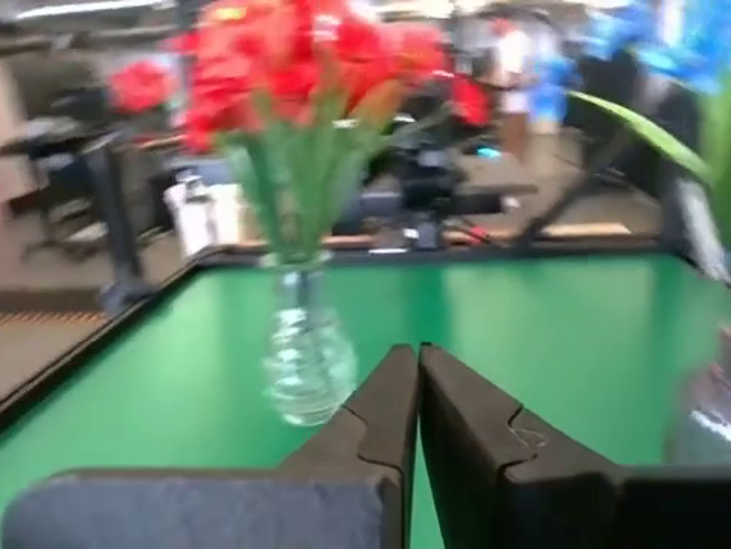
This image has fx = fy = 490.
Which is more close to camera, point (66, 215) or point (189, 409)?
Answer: Point (189, 409)
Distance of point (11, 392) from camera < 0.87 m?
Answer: Yes
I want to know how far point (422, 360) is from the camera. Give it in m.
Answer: 0.096 m
